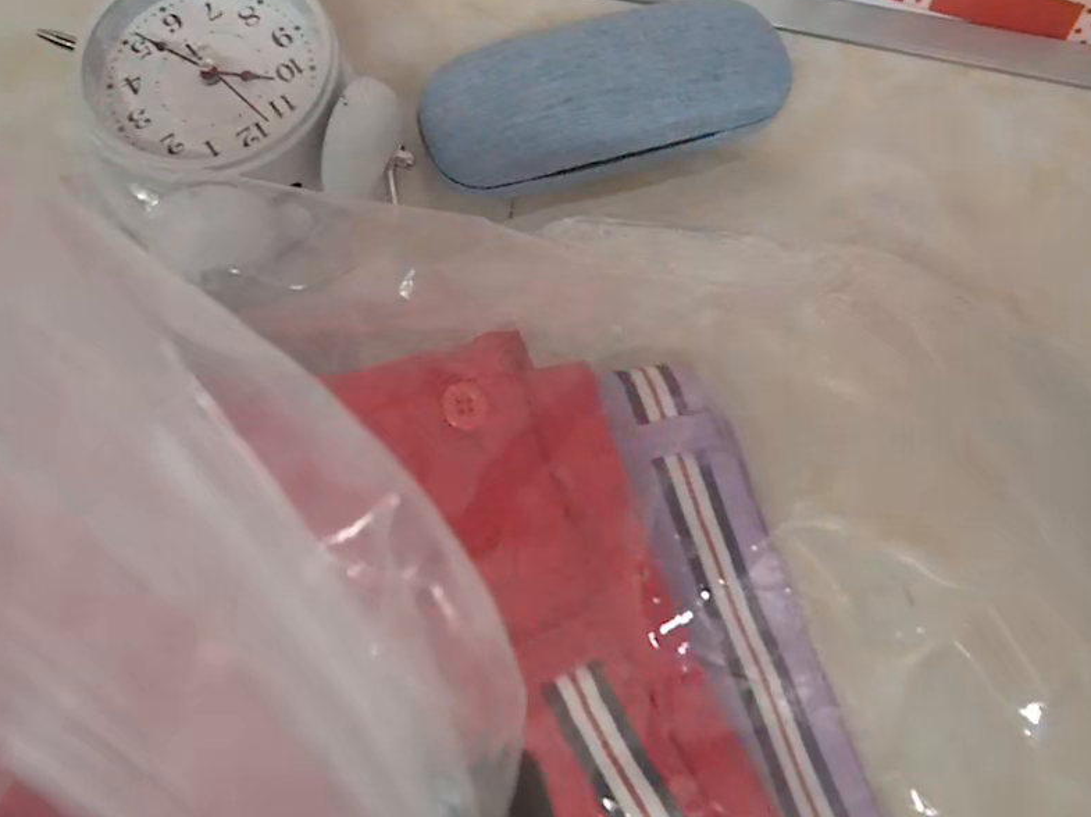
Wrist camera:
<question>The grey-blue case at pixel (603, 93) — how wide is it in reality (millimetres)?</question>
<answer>67 millimetres or so.</answer>
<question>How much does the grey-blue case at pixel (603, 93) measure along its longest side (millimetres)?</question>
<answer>171 millimetres, roughly.</answer>
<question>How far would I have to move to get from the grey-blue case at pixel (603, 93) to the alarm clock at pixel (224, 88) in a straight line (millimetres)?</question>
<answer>It comes to 164 millimetres.</answer>
